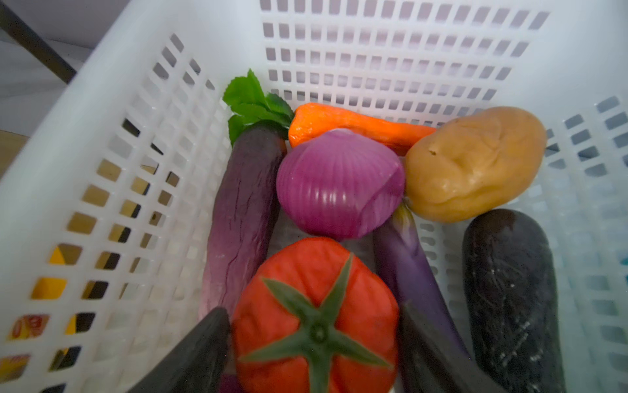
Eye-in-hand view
Which side of the plain purple eggplant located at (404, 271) is the tomato located at (275, 367) not on, left or right?
right
Would it be a mistake to say the tomato located at (275, 367) is farther from the camera than the plain purple eggplant?
yes
Which direction, right or left as seen in the image, should the plain purple eggplant be nudged to get it farther from the tomato located at (275, 367)?
right
